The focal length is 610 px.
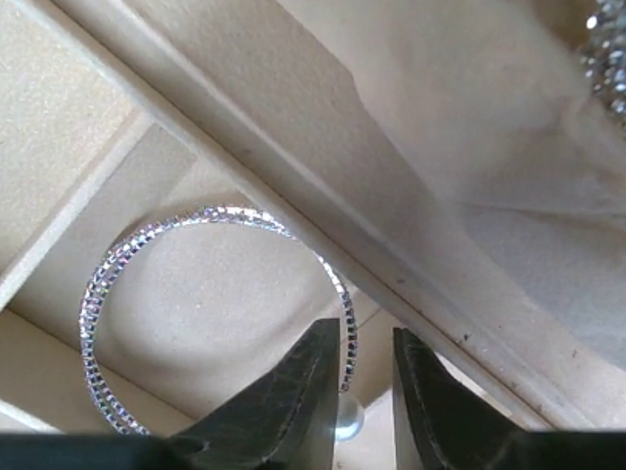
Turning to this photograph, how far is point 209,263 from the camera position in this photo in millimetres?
163

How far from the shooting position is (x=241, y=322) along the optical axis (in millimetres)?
172

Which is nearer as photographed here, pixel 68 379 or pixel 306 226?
pixel 306 226

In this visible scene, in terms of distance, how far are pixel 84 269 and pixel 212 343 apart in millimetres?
40

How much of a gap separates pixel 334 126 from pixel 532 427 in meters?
0.080

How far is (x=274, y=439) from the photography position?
0.078 metres

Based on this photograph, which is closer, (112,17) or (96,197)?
(112,17)

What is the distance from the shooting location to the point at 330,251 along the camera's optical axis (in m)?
0.103

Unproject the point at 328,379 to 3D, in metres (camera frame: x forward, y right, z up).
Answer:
(0.122, 0.003, -0.029)

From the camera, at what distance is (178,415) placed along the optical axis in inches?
6.99

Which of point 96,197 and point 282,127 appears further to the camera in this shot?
point 96,197

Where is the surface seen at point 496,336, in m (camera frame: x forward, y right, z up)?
(0.116, 0.036, -0.020)

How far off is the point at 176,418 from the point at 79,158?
78mm

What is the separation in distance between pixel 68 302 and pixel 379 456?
111 mm

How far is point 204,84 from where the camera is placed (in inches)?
3.55

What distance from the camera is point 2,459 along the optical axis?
3.4 cm

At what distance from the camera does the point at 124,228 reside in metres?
0.156
